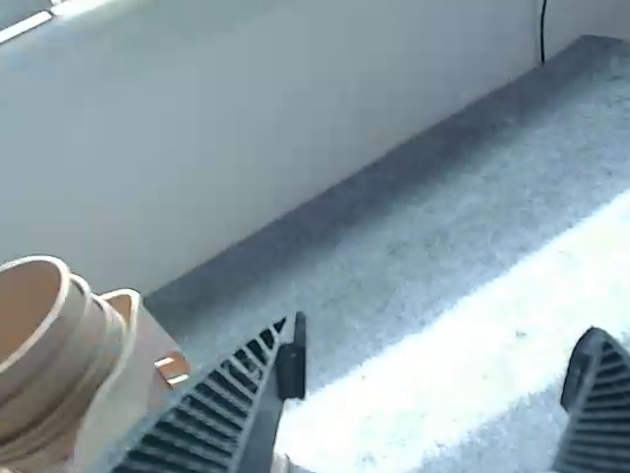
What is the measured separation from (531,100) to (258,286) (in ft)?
1.011

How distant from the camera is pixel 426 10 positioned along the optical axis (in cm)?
53.5

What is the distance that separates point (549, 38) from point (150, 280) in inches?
20.09

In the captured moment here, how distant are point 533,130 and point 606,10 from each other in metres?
0.254

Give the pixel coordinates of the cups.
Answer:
(21,345)

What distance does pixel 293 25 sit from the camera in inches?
19.62

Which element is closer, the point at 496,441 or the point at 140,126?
the point at 496,441

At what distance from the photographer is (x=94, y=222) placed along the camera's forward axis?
517mm

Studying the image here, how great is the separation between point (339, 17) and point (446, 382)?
1.187 ft

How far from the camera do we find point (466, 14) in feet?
1.810

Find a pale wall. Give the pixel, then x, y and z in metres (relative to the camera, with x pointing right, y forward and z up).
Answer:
(304, 93), at (-0.010, 0.533, 0.144)

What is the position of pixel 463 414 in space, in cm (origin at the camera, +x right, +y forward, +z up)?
(8.2, 29.5, -9.9)

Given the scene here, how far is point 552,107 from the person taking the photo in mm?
473

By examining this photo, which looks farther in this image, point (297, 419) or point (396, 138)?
point (396, 138)

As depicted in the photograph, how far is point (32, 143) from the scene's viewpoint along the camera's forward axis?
1.545ft

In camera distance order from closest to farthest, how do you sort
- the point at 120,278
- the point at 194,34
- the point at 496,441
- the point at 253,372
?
1. the point at 253,372
2. the point at 496,441
3. the point at 194,34
4. the point at 120,278

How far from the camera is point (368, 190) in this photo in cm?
49.8

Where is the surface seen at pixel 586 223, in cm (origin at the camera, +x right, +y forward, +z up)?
(18.6, 35.7, 0.9)

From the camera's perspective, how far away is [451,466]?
279 mm
